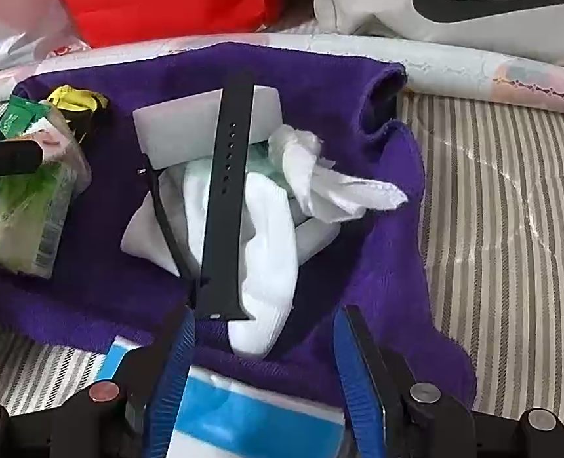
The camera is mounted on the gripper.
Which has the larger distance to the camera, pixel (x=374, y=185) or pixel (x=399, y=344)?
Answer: Pixel (x=374, y=185).
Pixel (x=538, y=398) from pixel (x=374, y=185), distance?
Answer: Approximately 13.3 centimeters.
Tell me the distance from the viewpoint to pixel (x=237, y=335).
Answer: Approximately 16.3 centimeters.
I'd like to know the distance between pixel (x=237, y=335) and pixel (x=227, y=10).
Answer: Approximately 29.7 centimeters.
